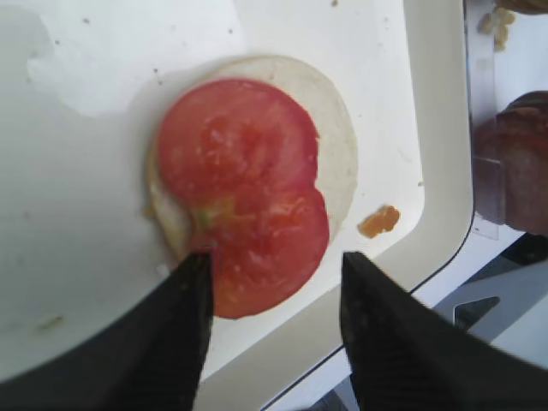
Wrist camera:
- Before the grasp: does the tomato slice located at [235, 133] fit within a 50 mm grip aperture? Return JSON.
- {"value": true}
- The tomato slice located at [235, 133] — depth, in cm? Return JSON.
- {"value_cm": 13.4}
